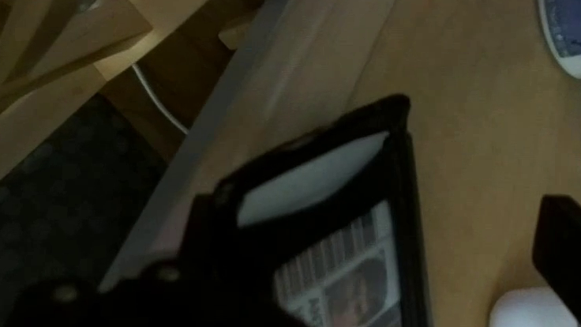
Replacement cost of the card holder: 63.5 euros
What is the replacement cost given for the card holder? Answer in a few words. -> 63.5 euros
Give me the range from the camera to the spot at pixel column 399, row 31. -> about 22.6 cm
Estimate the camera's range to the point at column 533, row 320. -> about 24.3 cm
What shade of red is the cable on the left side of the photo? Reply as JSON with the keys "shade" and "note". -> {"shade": null, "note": "The cable is white, not red."}
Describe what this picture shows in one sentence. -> A dim, blurry view of a wooden surface with an open black wallet-like item holding a card with a barcode and a portrait, with parts of white objects at the right edge.
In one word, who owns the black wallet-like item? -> Unknown
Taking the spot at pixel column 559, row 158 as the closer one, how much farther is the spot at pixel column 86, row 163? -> about 18.1 cm
